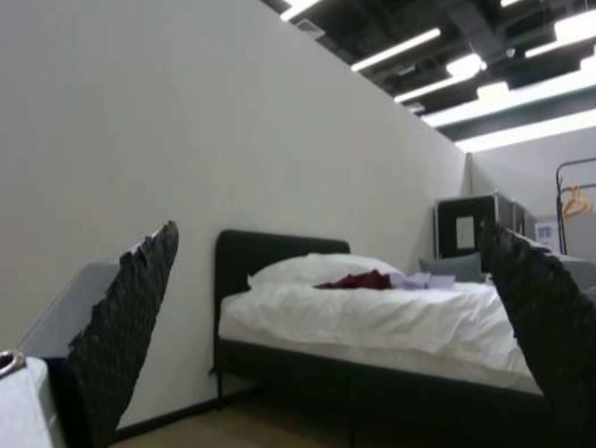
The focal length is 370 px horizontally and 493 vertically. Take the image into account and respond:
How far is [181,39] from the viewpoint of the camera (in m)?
2.12

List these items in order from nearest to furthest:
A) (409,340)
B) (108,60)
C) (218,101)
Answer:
1. (409,340)
2. (108,60)
3. (218,101)

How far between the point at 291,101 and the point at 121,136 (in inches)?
52.09

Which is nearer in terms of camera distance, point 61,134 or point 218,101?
point 61,134

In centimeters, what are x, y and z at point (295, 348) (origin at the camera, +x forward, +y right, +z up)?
(177.3, -1.3, -44.9)

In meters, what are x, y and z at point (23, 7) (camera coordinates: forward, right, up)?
(1.563, -1.145, 0.678)

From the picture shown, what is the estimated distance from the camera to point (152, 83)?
6.477ft

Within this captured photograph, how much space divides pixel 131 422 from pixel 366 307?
1.26 meters

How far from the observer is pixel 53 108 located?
64.24 inches

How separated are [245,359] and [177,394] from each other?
1.322 feet

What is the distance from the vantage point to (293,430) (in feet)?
6.14

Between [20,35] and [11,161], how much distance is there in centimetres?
39.8

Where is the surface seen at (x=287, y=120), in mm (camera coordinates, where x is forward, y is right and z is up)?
(2770, -76, 577)

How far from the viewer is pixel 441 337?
4.256 feet

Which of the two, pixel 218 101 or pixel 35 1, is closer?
pixel 35 1

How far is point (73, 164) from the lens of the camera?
1682 millimetres

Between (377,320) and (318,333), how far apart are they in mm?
310

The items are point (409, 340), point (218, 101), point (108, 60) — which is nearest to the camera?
point (409, 340)

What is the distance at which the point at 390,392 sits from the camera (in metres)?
1.44

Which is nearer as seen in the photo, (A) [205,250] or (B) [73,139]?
(B) [73,139]

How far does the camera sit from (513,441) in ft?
3.81

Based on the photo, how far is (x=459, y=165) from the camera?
223.63 inches

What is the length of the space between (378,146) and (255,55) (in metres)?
1.69
